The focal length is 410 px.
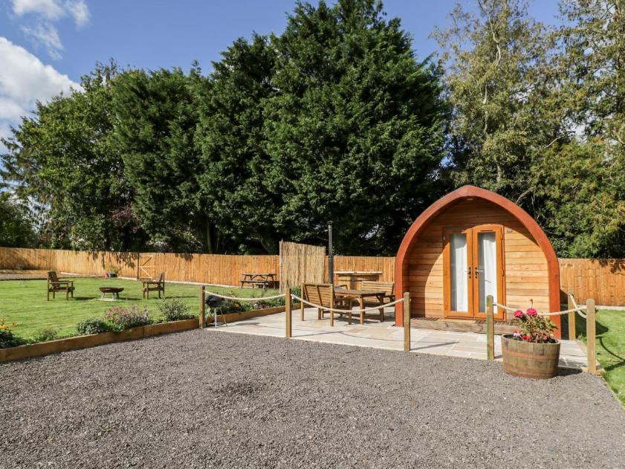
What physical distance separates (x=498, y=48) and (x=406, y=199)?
11062mm

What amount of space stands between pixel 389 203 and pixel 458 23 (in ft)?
47.7

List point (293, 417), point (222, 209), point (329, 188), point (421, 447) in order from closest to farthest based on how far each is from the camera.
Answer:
point (421, 447) < point (293, 417) < point (329, 188) < point (222, 209)

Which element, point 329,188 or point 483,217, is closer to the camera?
point 483,217

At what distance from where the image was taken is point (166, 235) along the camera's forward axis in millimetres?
29382

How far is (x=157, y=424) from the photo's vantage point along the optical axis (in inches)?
160

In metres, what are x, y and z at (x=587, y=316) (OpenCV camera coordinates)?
(4.12, 1.23, 6.22)

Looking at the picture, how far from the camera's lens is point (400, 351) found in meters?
7.49

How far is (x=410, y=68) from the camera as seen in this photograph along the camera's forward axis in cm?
2095

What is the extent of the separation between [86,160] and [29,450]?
35664 mm

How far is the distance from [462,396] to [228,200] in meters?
20.2

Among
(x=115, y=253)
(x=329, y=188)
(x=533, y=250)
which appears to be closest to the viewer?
(x=533, y=250)

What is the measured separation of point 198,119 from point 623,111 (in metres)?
22.7

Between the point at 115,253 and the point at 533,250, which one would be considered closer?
the point at 533,250

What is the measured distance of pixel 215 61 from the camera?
25.5m

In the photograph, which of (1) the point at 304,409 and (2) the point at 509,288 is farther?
(2) the point at 509,288

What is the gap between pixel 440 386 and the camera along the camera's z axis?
5.53 m

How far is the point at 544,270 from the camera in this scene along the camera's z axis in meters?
9.47

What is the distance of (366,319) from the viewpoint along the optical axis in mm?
11526

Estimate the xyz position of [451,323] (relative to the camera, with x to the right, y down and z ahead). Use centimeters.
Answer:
(338, 218, 998)

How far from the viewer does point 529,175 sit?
21289mm

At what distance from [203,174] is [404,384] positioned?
21447 millimetres

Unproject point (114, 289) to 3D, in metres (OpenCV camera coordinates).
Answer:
(-7.17, 1.99, 14.37)
